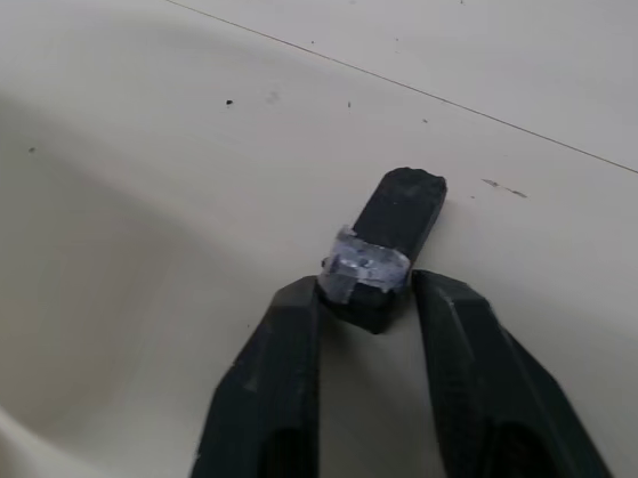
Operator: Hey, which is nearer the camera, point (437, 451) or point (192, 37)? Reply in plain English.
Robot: Of point (192, 37) and point (437, 451), the one nearer the lens is point (437, 451).
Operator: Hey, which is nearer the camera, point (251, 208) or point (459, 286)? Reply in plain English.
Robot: Of point (459, 286) and point (251, 208), the one nearer the lens is point (459, 286).
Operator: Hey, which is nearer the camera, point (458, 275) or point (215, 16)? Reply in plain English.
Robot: Of point (215, 16) and point (458, 275), the one nearer the lens is point (458, 275).
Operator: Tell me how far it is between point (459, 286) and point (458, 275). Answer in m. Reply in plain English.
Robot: The distance of point (459, 286) from point (458, 275) is about 0.020 m.
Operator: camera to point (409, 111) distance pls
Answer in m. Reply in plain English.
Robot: Point (409, 111) is at a depth of 0.137 m.
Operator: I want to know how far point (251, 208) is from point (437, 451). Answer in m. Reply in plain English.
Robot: As the crow flies, point (251, 208) to point (437, 451) is 0.072 m.
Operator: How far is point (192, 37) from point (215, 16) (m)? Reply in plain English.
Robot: The distance separating point (192, 37) and point (215, 16) is roughly 0.014 m.
